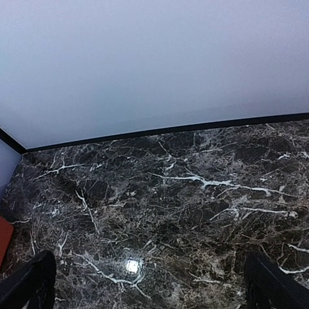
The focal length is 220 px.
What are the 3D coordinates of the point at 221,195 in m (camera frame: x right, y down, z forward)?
(0.132, 0.080, 0.415)

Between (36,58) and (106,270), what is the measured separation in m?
0.529

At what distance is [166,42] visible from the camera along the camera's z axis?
0.391m

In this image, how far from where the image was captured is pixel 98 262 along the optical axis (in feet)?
1.435

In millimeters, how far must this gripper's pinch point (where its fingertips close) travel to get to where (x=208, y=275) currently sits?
308

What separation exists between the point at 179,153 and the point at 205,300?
1.055 feet

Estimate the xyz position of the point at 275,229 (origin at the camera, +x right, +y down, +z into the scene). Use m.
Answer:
(0.213, 0.131, 0.334)

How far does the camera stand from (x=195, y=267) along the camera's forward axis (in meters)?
0.357

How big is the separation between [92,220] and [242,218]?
1.136 feet

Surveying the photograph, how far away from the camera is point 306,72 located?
0.362 meters

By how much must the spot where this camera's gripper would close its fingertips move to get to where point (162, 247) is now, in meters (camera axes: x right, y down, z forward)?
(0.018, 0.129, 0.312)

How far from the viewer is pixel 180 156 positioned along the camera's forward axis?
1.676 feet

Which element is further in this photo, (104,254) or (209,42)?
(104,254)

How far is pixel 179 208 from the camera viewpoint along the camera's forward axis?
1.439 ft

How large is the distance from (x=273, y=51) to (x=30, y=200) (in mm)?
806

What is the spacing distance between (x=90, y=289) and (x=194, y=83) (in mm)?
507

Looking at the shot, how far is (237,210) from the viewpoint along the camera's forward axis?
0.386 meters

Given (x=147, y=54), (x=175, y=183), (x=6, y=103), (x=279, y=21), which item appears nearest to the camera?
(x=279, y=21)

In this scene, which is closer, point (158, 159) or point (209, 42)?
point (209, 42)

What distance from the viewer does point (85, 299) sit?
39.5cm

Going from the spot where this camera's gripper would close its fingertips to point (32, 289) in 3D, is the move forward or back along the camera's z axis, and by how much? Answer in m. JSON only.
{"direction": "back", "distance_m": 0.024}

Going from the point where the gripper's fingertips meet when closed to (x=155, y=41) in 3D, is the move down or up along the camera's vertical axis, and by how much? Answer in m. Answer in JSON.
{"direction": "up", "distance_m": 0.273}

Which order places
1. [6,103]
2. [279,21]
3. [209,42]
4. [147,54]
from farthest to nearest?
[6,103], [147,54], [209,42], [279,21]

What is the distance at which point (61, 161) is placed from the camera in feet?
2.311

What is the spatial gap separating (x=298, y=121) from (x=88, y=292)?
1.974ft

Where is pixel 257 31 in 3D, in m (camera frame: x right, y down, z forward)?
(0.185, -0.221, 0.325)
